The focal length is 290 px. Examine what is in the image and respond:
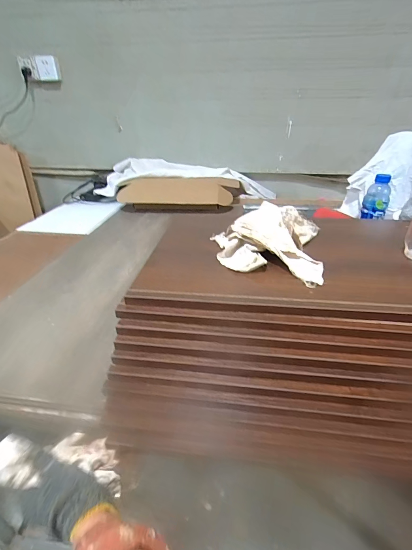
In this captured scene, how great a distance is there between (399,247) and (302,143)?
0.86 metres

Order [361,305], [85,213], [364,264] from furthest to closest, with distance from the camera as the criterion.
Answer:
1. [85,213]
2. [364,264]
3. [361,305]

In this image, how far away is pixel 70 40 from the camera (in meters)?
1.30

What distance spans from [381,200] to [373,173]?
0.15m

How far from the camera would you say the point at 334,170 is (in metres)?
1.30

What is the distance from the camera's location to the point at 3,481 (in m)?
0.32

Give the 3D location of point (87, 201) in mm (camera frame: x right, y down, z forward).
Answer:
(-555, -344, 1337)

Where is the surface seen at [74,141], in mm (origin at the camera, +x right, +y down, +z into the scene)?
(-749, -755, 1619)

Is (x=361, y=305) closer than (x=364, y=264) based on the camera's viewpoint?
Yes

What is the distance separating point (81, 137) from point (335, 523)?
2.08m

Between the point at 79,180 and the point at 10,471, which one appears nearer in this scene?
the point at 10,471

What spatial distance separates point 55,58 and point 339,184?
1445mm

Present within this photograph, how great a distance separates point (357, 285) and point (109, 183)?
1.24m

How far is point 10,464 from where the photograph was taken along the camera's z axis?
32.8 centimetres

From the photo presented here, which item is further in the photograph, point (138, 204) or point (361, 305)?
point (138, 204)

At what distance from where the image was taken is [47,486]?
1.041 feet

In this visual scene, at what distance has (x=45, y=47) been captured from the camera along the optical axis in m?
1.30

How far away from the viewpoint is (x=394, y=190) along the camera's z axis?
91.0cm

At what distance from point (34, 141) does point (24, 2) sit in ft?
1.84

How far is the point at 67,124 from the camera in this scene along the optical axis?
153.9cm

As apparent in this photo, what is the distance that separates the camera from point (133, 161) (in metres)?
1.36

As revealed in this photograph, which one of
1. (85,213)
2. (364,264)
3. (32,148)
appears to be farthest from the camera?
(32,148)

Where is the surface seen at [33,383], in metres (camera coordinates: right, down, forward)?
(-0.278, 0.174, 0.459)
